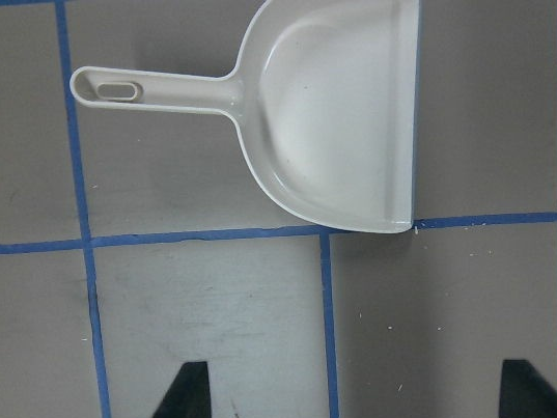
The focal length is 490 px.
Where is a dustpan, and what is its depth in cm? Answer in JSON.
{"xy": [317, 95], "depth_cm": 46.9}
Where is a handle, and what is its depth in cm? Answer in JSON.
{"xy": [96, 87], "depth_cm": 39.1}
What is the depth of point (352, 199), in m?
0.480
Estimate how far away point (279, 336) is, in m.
0.500
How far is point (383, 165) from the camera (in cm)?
47.6
